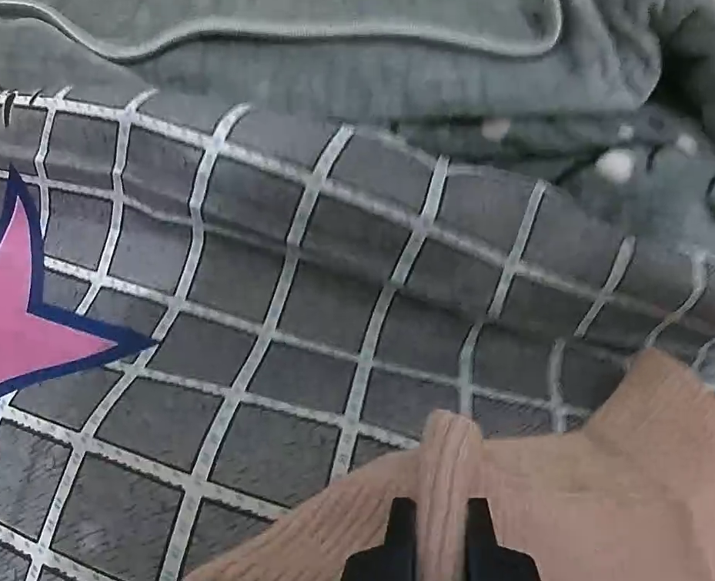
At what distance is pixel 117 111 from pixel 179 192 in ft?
0.154

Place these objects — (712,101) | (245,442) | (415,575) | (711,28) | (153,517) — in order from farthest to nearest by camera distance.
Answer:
(712,101) > (711,28) > (245,442) > (153,517) > (415,575)

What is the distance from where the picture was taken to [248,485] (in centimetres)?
13.5

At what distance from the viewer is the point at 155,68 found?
194 mm

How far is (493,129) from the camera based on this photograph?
0.214 meters

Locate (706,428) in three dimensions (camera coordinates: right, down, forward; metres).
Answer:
(0.149, 0.053, 0.156)

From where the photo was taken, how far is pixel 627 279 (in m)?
0.173

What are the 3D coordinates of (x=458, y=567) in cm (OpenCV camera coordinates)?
(2.0, 5.9, 8.7)

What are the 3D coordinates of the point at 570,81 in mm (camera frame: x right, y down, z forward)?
(99, -111, 205)

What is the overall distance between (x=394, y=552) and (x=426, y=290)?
4.58 inches

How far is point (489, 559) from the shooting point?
0.080 meters

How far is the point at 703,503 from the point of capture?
132 millimetres

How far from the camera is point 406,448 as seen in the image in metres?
0.157

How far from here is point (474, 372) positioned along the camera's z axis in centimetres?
19.4

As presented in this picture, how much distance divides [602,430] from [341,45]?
0.206 meters

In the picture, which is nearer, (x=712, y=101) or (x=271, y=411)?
(x=271, y=411)

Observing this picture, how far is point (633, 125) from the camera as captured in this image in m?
0.211

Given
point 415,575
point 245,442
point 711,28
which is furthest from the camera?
point 711,28

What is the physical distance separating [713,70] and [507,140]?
0.131 m

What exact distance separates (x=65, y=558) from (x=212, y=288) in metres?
0.122

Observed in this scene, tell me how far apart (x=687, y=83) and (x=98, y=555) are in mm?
341

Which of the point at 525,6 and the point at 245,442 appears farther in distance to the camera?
the point at 525,6

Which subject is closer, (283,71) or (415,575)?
(415,575)
